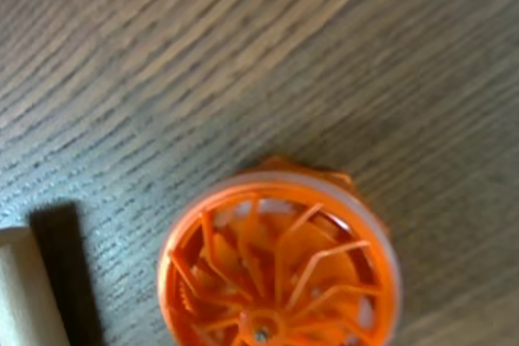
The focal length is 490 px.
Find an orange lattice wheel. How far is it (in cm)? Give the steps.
Position in the image: (281, 275)
Endpoints: (174, 337), (384, 232)
Apparent span = sqrt((384 - 174)^2 + (337 - 232)^2) = 235 px
True span: about 5.1 cm
Depth = focal length * true span / apparent span = 490 * 5.1 / 235 = 10.6 cm
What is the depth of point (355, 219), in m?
0.10
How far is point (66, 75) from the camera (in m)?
0.12
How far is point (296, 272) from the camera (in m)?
0.10
